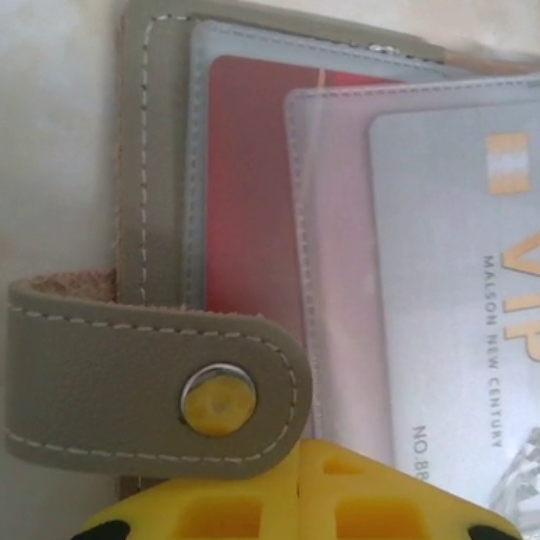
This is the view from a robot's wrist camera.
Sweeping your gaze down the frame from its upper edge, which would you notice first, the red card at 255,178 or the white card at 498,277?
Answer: the red card
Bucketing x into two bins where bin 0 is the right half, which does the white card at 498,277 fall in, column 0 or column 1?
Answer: column 0
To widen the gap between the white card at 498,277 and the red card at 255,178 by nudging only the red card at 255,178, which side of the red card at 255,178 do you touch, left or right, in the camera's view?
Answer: right
